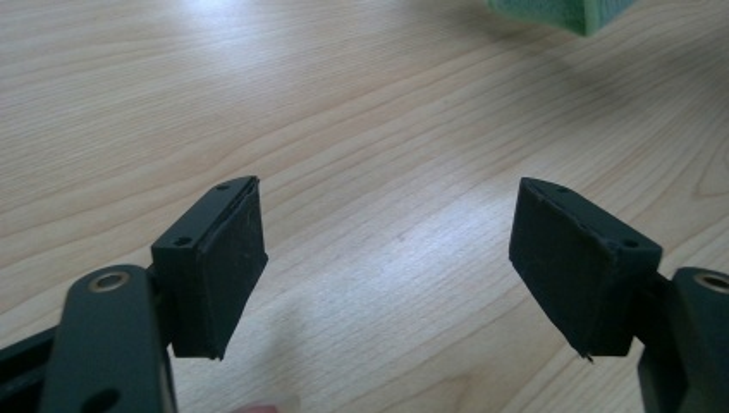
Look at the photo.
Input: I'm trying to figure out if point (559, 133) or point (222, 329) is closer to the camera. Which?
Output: Point (222, 329)
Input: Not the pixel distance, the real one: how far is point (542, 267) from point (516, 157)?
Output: 9.4 cm
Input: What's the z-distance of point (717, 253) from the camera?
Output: 15.2 cm
